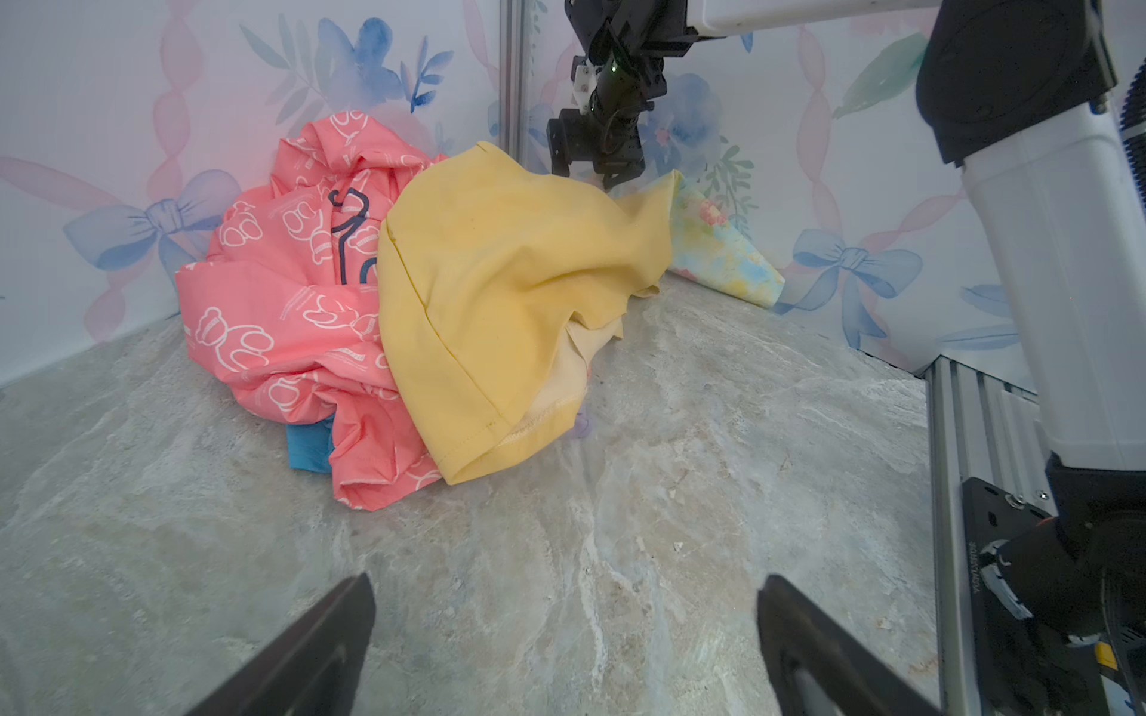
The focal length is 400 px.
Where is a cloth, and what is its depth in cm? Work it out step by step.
Location: (511, 277)
Edge pixels: (379, 299), (612, 336)
Span in the image = √((612 − 379)² + (336 − 299)²) = 236 px
Actual span ≈ 20.8 cm
Distance = focal length × actual span / span in the image = 400 × 20.8 / 236 = 35.3 cm
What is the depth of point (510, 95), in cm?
67.5
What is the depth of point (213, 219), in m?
0.432
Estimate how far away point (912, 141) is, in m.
0.444
